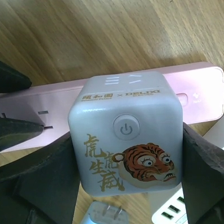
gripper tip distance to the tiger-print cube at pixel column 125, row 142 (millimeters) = 40
